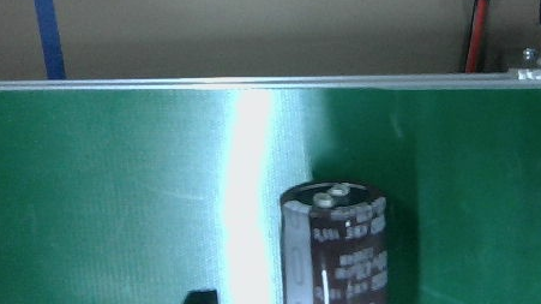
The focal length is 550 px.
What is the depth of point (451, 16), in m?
0.226
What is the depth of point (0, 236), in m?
0.209
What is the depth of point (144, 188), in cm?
19.2
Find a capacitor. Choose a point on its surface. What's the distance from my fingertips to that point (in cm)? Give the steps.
Where the fingertips would meet: pixel (385, 297), depth ≈ 16.0 cm
Capacitor: pixel (334, 221), depth ≈ 15.0 cm
Ahead = object depth - fingertip depth = 15.0 - 16.0 = -1.0 cm
Right of the fingertips ≈ -1.5 cm
Down from the fingertips ≈ -2.4 cm
Distance = √(ahead² + right² + down²) = √((-1.0)² + (-1.5)² + (-2.4)²) = 3.0 cm
